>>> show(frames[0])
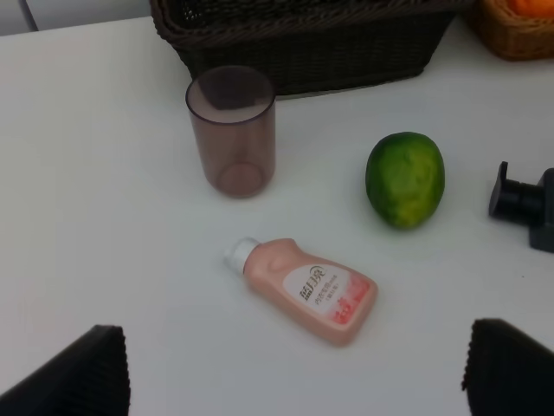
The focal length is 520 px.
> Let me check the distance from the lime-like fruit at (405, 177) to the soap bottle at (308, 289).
0.117m.
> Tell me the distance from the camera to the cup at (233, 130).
0.388m.
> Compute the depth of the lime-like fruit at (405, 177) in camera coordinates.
0.408m.
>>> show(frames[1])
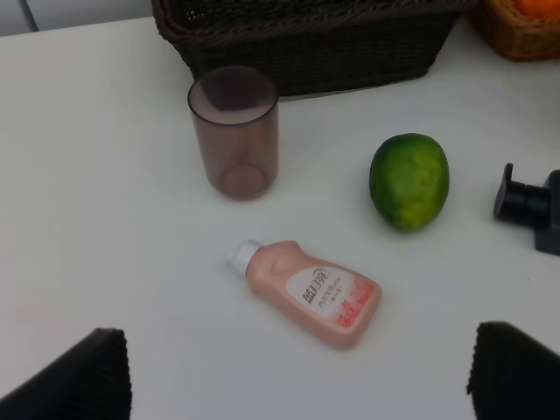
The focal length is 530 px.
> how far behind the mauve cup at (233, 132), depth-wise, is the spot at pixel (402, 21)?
0.087m.
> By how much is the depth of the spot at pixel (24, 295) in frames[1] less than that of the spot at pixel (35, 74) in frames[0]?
0.150m.
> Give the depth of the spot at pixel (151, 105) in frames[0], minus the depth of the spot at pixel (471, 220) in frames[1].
0.082m.
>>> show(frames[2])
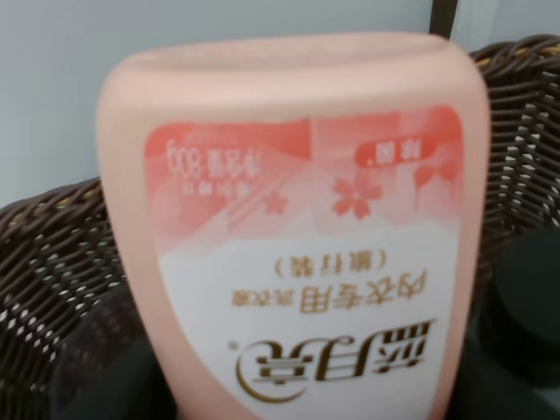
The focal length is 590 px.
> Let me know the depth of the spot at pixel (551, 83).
0.261m.
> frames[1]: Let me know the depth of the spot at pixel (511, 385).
0.103m.
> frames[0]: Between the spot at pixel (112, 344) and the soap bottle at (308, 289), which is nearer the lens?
The spot at pixel (112, 344).
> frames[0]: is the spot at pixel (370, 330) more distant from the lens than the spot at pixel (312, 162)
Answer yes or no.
No.
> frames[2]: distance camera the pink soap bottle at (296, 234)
0.074m.
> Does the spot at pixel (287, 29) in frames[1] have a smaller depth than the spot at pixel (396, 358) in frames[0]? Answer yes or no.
No.
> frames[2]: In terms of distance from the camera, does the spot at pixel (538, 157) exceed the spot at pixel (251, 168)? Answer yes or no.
Yes.
